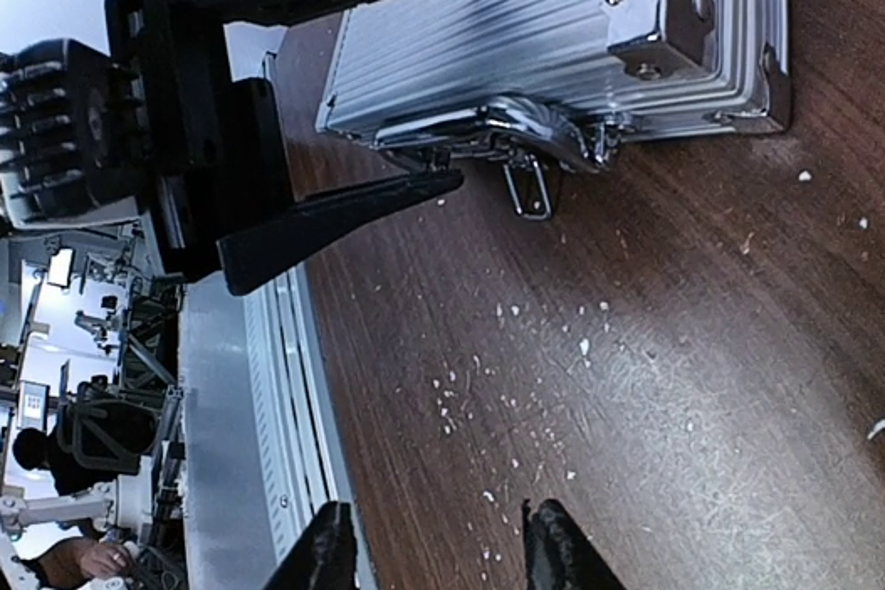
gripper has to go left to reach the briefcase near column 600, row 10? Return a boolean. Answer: False
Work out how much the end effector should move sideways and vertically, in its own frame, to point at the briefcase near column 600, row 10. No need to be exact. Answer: Right 1 in / up 3 in.
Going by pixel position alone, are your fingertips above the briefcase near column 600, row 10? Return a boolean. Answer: False.
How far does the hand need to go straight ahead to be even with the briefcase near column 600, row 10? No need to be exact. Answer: 3 in.
